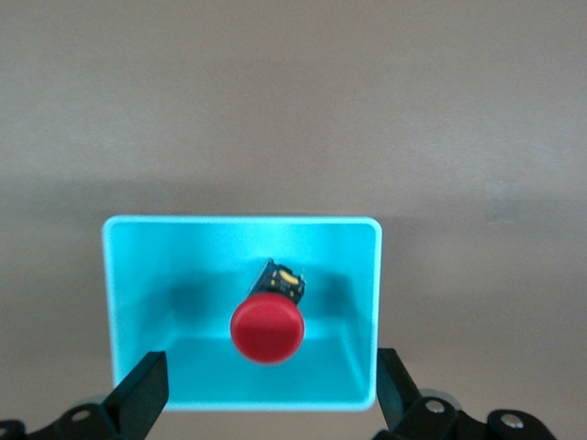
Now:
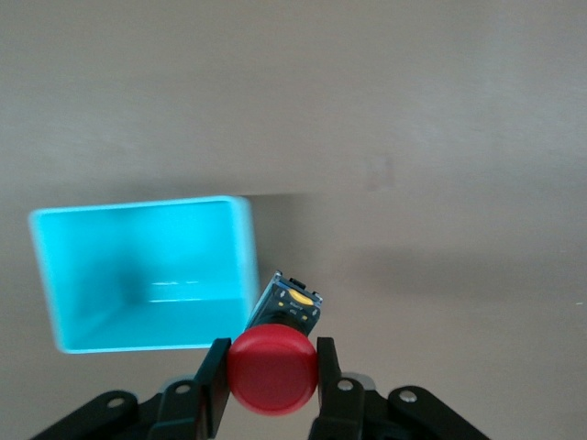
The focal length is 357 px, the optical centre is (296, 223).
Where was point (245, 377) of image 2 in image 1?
moved
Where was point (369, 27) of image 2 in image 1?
[512, 34]
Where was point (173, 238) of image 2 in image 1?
[252, 260]
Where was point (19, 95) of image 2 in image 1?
[81, 71]
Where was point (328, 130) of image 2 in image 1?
[452, 147]
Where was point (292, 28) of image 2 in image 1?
[425, 26]
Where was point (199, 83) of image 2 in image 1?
[308, 78]
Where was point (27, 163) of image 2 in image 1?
[79, 154]
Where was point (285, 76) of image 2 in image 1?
[410, 80]
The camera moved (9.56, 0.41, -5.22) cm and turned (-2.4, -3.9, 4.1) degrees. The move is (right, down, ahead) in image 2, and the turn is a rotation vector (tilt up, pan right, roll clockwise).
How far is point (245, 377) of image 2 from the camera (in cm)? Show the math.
In image 1: it moved, so can't triangulate
Estimated depth ≈ 14.2 cm
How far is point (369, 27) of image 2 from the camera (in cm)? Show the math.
In image 1: (512, 34)
Lens distortion: small
Corrected for the turn = (512, 34) rotated by (2.4, 3.9, -4.1) degrees = (537, -12)
Shift in x = 537 - 369 = 168 px
Pixels from centre = 537 - 296 = 241 px
Depth = (focal length × move right - pixels from centre × move ahead) / shift = (357 × 9.56 - 241 × (-5.22)) / 168 = (3412.92 - (-1258.02)) / 168 = 4670.94 / 168 = 27.8 cm
